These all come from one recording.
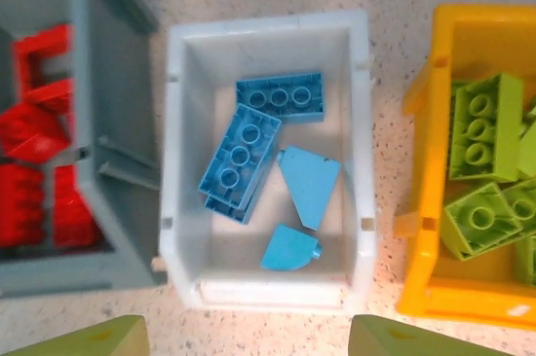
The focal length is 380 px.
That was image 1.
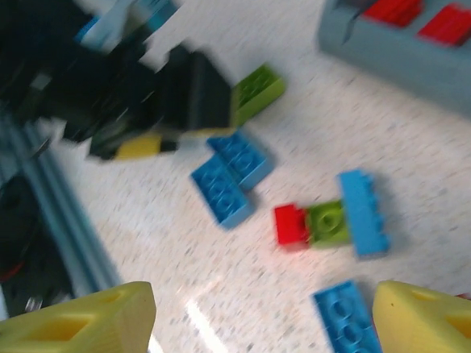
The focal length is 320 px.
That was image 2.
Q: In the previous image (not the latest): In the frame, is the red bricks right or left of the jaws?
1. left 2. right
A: 1.
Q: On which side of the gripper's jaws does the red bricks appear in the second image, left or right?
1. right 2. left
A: 1.
